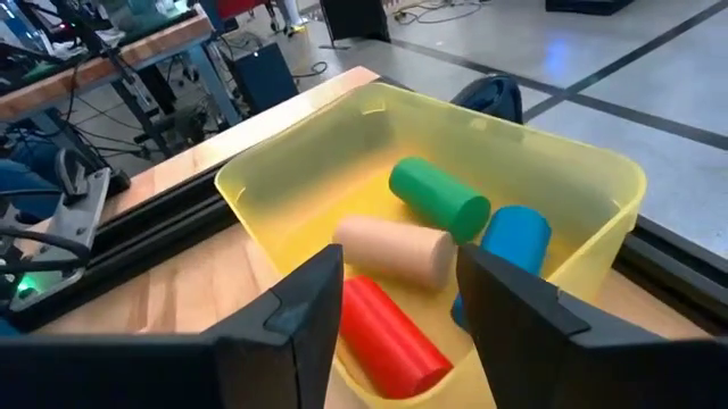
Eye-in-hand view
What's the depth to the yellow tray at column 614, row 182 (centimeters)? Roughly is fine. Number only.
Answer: 14
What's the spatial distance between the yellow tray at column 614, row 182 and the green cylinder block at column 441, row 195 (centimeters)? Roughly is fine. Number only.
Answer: 8
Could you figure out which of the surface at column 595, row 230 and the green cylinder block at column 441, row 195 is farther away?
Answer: green cylinder block at column 441, row 195
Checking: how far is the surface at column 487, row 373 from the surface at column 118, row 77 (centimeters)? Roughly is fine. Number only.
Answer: 157
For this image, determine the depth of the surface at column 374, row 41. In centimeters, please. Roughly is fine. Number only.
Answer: 315
